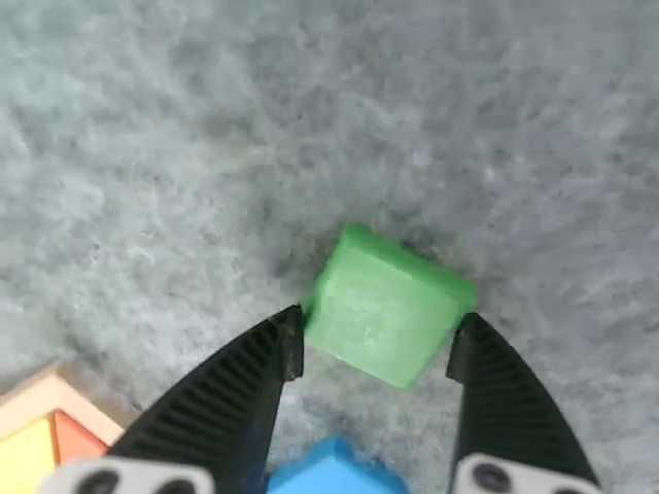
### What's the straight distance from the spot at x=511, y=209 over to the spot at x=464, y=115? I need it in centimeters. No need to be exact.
3

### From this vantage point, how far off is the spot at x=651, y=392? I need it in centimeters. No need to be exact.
14

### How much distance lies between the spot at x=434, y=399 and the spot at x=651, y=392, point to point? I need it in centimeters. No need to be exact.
6

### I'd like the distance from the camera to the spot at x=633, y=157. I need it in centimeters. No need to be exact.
10

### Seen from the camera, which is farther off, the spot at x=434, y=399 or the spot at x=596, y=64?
spot at x=434, y=399

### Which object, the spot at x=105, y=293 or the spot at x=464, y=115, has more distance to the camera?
spot at x=105, y=293

